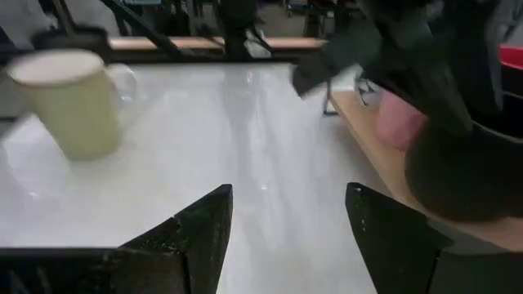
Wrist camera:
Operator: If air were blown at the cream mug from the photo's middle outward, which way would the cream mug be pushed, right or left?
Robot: Left.
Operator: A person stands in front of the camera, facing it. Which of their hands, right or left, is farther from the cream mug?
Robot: Left.
